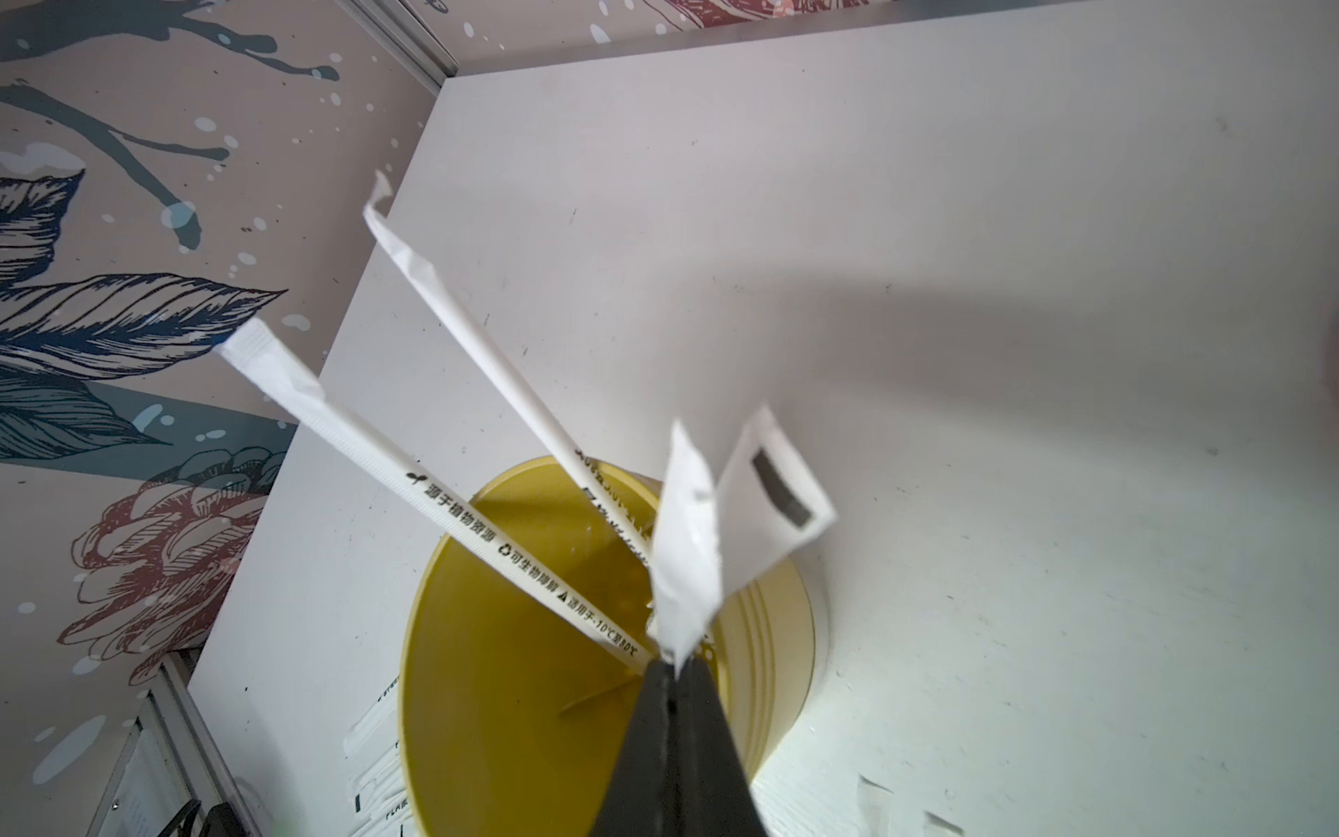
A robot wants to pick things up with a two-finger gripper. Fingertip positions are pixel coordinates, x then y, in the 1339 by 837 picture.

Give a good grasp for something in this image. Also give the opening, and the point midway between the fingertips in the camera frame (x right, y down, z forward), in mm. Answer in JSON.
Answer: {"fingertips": [[483, 243], [496, 501]], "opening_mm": 67, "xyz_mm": [-45, -13, 115]}

